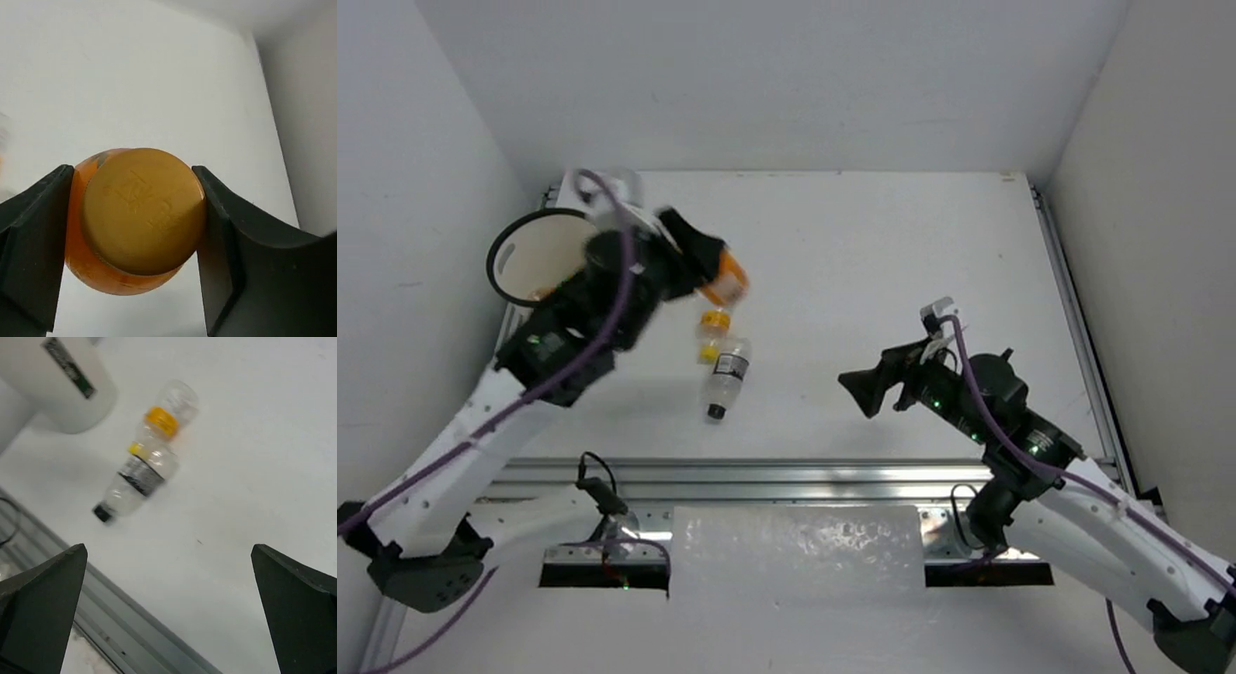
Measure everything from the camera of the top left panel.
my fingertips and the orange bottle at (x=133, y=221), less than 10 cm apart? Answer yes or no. yes
